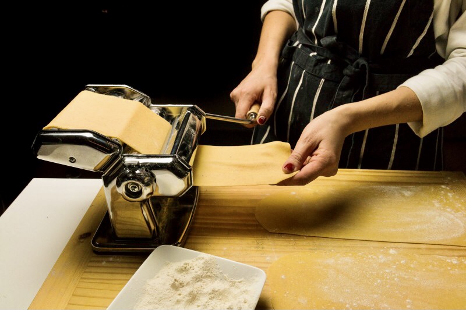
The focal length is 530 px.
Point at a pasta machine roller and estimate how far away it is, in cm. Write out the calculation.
Location: (137, 175)
Opposite edges: (42, 129), (189, 222)
Apparent size = sqrt((189 - 42)**2 + (222 - 129)**2) = 174 px
Actual size ~ 24.8 cm
Depth = focal length * actual size / apparent size = 530 * 24.8 / 174 = 75.5 cm
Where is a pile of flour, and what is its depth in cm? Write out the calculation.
Location: (197, 287)
Opposite edges: (144, 287), (256, 292)
Apparent size = sqrt((256 - 144)**2 + (292 - 287)**2) = 112 px
Actual size ~ 14.8 cm
Depth = focal length * actual size / apparent size = 530 * 14.8 / 112 = 70.0 cm
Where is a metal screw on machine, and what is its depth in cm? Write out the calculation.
Location: (136, 184)
Opposite edges: (116, 184), (155, 183)
Apparent size = sqrt((155 - 116)**2 + (184 - 183)**2) = 39 px
Actual size ~ 5.3 cm
Depth = focal length * actual size / apparent size = 530 * 5.3 / 39 = 72.0 cm
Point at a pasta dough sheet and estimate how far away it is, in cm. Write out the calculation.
Location: (155, 134)
Opposite edges: (64, 108), (290, 176)
Apparent size = sqrt((290 - 64)**2 + (176 - 108)**2) = 236 px
Actual size ~ 35.6 cm
Depth = focal length * actual size / apparent size = 530 * 35.6 / 236 = 79.9 cm
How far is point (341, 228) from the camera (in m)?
0.828
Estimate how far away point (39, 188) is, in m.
0.941
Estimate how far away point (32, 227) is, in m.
0.852
